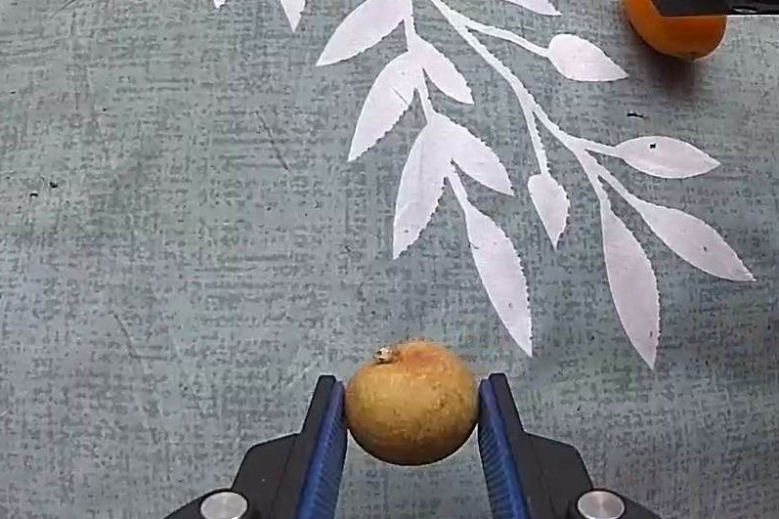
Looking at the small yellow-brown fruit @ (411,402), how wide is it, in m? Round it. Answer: I'd put it at 0.03 m.
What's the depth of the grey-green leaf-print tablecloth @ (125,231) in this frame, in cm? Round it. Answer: That's 16 cm.
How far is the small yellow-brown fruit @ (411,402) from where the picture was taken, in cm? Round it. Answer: It's roughly 11 cm from the lens.
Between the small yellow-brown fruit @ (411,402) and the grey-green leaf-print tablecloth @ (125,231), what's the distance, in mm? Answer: Approximately 106 mm.
